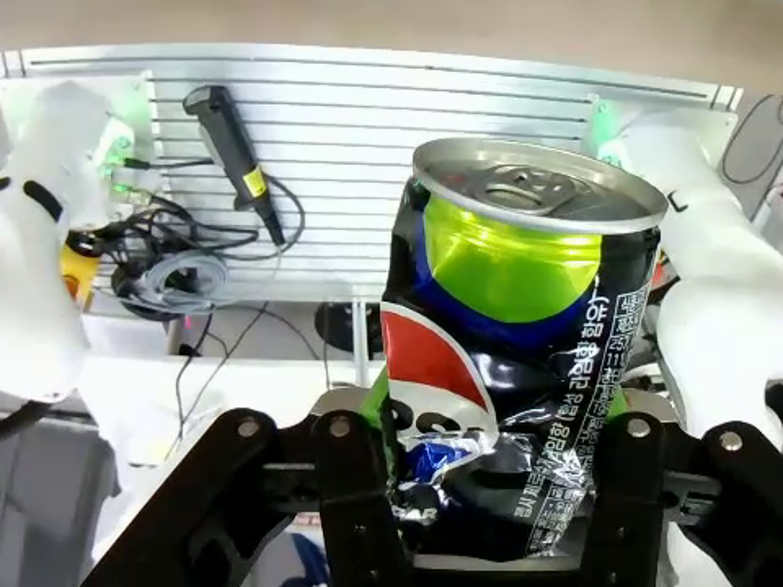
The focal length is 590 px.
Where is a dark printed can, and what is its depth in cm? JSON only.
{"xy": [524, 243], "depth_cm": 10.7}
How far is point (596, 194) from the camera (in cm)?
12.1
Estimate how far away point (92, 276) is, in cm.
64.4
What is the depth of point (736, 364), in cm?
51.7
